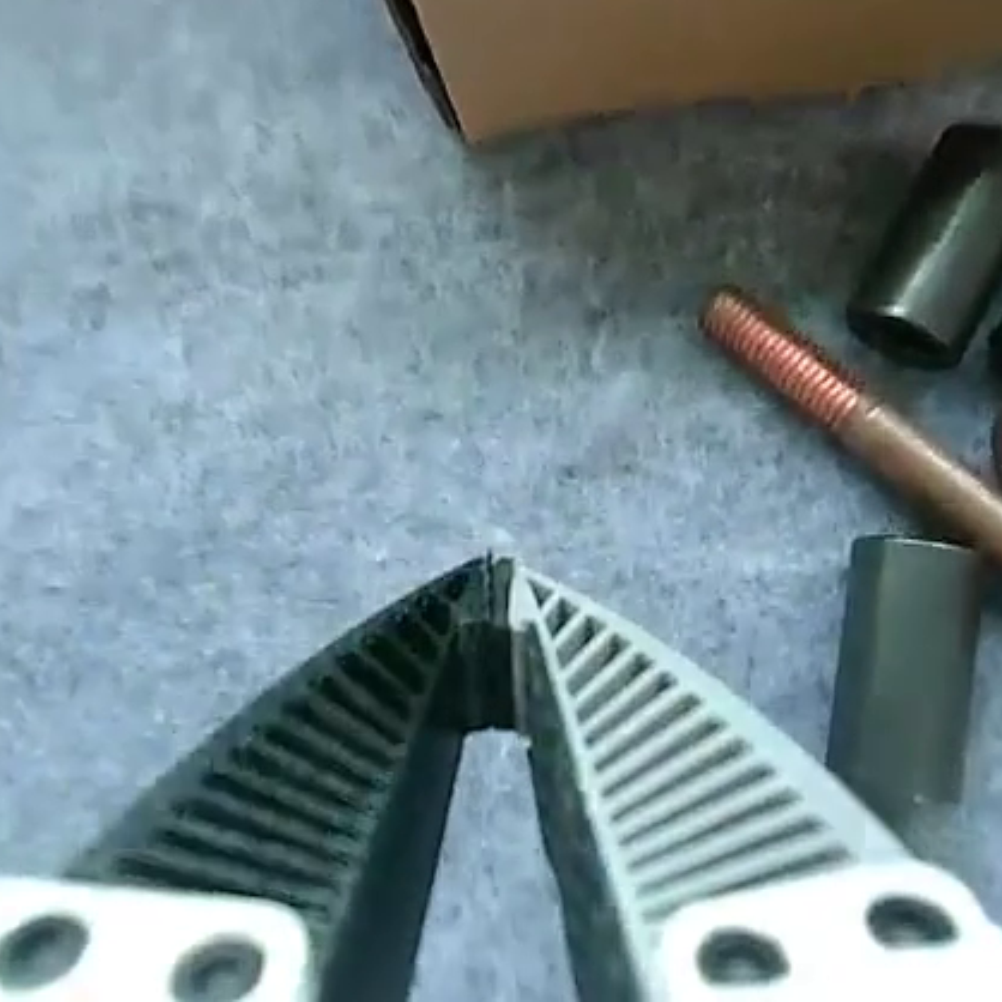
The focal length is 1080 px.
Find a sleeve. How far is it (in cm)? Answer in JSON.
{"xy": [907, 665], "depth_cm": 15.1}
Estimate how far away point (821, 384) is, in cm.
16.6
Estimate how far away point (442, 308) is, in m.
0.190
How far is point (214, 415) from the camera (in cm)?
19.1
